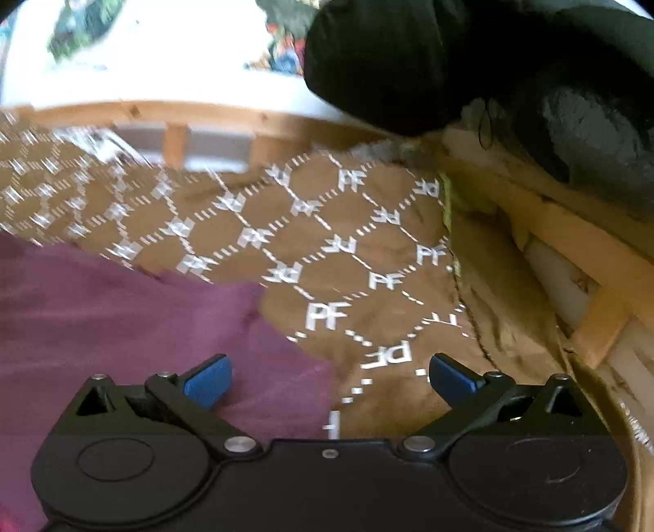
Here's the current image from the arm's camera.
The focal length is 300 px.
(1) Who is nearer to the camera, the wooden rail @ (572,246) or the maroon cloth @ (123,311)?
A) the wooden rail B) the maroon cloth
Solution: B
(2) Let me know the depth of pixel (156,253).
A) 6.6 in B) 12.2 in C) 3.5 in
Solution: B
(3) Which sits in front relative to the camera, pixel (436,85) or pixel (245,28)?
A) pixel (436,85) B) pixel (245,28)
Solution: A
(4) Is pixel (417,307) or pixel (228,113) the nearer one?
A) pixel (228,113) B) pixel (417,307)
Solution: B
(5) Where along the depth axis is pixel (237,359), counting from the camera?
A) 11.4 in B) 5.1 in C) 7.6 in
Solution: C
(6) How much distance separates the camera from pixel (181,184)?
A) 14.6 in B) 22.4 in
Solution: A
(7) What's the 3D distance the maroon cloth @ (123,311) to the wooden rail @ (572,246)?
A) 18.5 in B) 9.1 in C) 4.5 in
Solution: A
